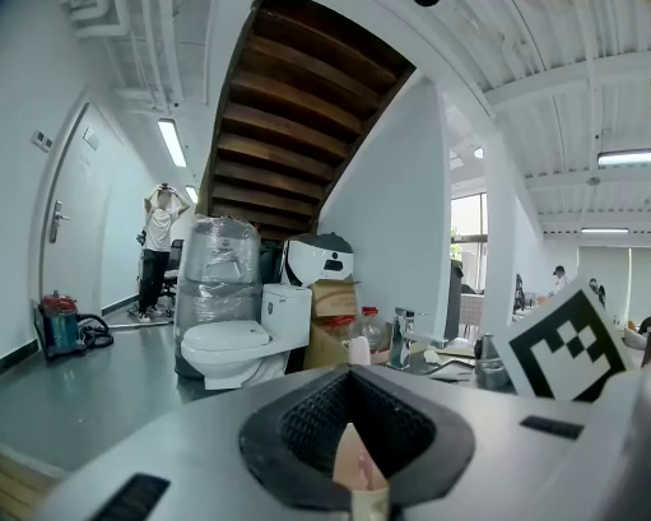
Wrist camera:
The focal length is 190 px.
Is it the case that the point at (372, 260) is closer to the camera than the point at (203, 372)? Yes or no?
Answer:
no
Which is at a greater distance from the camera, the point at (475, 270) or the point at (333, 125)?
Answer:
the point at (475, 270)
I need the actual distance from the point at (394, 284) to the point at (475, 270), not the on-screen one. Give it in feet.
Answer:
19.5 ft
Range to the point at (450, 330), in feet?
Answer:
4.8 ft
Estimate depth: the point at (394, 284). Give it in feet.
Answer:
4.3 ft
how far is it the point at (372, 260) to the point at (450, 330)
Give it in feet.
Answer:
3.2 ft
